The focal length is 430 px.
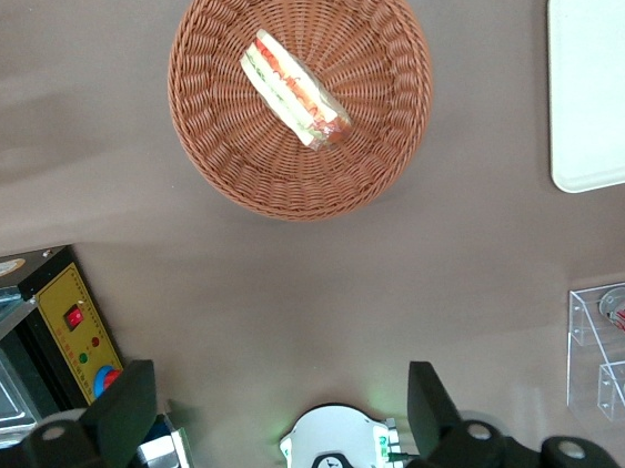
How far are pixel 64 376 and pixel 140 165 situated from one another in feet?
0.97

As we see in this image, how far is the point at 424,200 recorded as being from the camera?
1.905 ft

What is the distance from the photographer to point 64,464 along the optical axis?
0.09 meters

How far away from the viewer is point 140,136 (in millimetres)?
554

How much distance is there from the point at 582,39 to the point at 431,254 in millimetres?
319

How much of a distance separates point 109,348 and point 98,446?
62.4 cm

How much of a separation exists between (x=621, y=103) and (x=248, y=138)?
0.47 metres

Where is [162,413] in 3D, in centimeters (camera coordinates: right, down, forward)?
(-25.7, 30.7, 74.0)

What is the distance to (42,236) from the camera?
612mm

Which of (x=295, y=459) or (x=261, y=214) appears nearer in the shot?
(x=261, y=214)

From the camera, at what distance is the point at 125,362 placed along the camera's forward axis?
0.70 m

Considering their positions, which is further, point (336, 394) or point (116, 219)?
point (336, 394)

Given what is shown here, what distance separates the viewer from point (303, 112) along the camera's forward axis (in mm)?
427

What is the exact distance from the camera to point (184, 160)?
0.56 metres

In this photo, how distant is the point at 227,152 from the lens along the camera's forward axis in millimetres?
542

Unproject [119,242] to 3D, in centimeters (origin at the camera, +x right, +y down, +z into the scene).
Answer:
(-27.5, 1.2, 61.3)

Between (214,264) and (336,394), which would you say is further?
(336,394)

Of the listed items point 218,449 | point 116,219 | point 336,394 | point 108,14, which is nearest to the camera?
point 108,14

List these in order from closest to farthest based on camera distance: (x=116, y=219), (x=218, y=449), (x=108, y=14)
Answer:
1. (x=108, y=14)
2. (x=116, y=219)
3. (x=218, y=449)

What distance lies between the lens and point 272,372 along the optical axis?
0.70 m

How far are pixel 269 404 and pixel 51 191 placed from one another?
469mm

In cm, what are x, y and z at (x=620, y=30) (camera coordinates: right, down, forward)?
(35.8, -23.7, 49.2)

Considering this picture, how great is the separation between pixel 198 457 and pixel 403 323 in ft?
1.50
